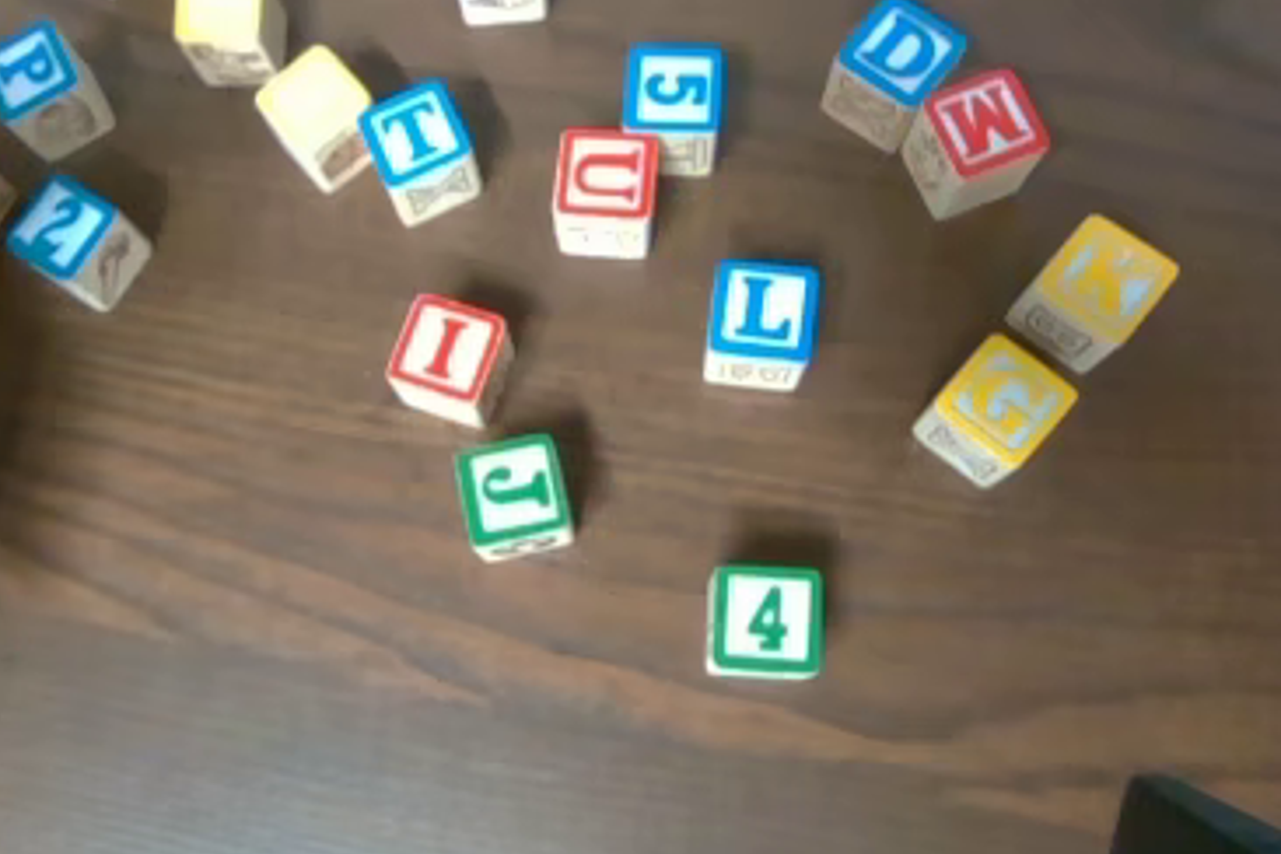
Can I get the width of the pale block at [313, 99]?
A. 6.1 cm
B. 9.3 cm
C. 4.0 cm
C
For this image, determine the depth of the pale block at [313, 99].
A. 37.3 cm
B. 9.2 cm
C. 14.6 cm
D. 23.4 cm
A
